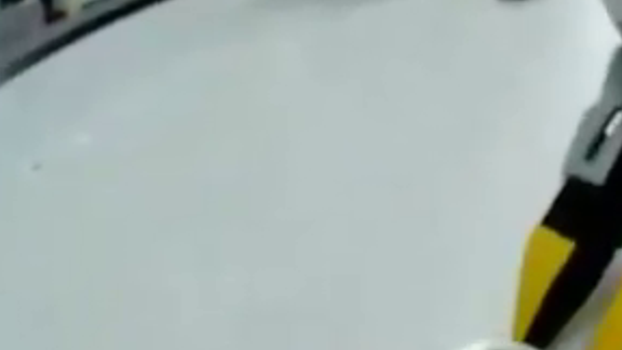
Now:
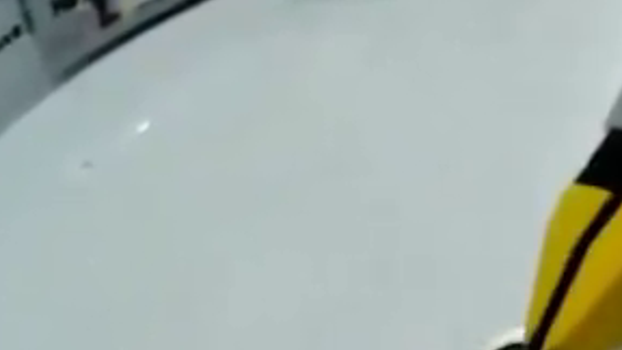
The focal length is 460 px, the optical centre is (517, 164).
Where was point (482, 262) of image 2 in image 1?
[449, 279]
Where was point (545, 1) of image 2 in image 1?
[492, 26]
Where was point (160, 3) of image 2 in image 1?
[107, 3]
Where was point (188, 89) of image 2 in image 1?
[138, 95]
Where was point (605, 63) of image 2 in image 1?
[556, 90]
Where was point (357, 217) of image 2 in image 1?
[320, 233]
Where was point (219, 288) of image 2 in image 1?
[181, 303]
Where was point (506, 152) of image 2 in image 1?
[464, 173]
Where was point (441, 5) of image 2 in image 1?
[392, 24]
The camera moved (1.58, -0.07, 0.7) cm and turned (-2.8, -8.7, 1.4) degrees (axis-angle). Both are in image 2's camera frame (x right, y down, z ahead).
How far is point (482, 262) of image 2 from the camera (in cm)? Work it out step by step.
Same point in image 1: (449, 279)
Lens distortion: small
Without the rotation = (449, 279) rotated by (2.8, 8.7, -1.4) degrees = (522, 255)
Parallax in x = 522 - 482 = 40 px
Pixels from centre = 522 - 517 = 5 px
Depth = (focal length × move right - pixels from centre × move ahead) / parallax = (460 × 1.58 - 5 × 0.7) / 40 = (726.8 - 3.5) / 40 = 723.3 / 40 = 18.1 cm
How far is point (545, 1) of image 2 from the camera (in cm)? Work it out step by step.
Same point in image 1: (492, 26)
Lens distortion: too large to triangulate
Depth ≈ 48.4 cm
